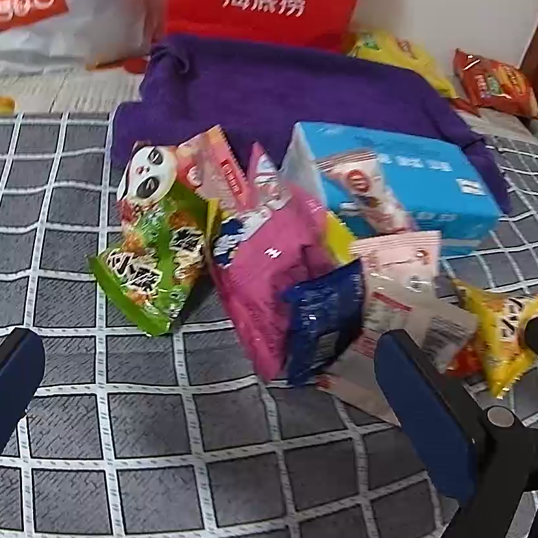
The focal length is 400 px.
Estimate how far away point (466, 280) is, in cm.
26.2
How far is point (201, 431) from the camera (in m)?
0.171
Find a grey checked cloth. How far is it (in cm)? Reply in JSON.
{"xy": [154, 477], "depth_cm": 15.6}
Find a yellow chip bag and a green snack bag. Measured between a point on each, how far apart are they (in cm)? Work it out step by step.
Yellow chip bag: at (503, 317), depth ~ 18.0 cm
Green snack bag: at (150, 270), depth ~ 21.4 cm
Gap across the image ~ 20.4 cm
Depth gap = 21.4 - 18.0 = 3.4 cm
Total distance = sqrt(gap across the image**2 + depth gap**2) = sqrt(20.4**2 + 3.4**2) = 20.7 cm
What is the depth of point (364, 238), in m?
0.232
